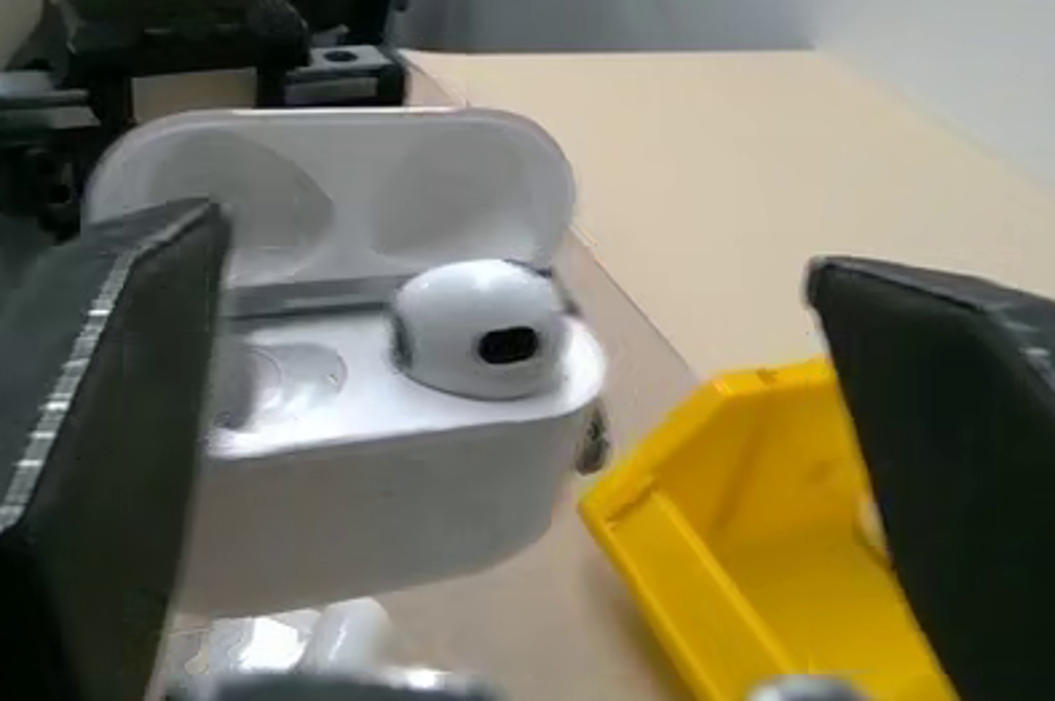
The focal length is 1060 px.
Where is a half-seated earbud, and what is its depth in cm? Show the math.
Position in the image: (483, 317)
Endpoints: (394, 330), (566, 330)
Apparent size = 566 - 394 = 172 px
Physical size ≈ 1.8 cm
Depth = focal length · physical size / apparent size = 1060 · 1.8 / 172 = 11.1 cm
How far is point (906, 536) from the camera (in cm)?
8.4
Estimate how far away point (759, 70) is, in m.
0.840
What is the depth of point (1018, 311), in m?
0.076
